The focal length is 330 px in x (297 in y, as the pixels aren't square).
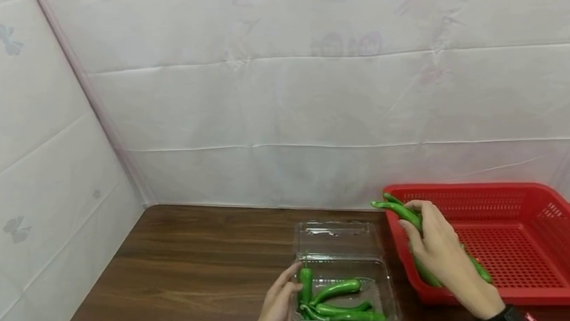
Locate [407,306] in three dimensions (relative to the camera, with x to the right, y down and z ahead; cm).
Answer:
(21.3, 28.2, 58.6)

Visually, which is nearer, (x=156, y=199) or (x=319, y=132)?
(x=319, y=132)

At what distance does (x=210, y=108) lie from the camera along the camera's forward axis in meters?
0.62

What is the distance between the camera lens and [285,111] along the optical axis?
1.991ft

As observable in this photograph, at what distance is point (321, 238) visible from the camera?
2.338ft

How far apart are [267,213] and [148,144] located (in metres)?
0.32

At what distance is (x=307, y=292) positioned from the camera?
601 millimetres

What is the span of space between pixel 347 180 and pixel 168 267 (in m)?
0.42

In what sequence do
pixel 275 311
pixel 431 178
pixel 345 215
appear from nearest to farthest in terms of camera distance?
pixel 275 311 < pixel 431 178 < pixel 345 215

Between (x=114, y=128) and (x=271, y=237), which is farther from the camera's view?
(x=271, y=237)

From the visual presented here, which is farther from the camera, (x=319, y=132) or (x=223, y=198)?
(x=223, y=198)

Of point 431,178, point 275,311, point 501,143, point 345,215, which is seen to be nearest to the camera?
point 275,311

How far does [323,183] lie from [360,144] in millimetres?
143

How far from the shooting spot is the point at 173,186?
784mm

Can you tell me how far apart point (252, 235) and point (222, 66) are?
41.4 cm

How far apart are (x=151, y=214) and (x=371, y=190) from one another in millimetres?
529

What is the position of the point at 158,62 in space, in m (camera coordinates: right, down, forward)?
(-0.216, -0.186, 0.551)

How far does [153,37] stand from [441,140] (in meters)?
0.56

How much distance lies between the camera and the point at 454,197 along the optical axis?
69.5 centimetres

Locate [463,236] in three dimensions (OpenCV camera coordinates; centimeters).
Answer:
(38.6, 18.1, 71.2)

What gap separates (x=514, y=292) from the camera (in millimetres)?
598

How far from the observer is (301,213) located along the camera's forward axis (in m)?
0.79

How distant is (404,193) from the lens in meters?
0.69
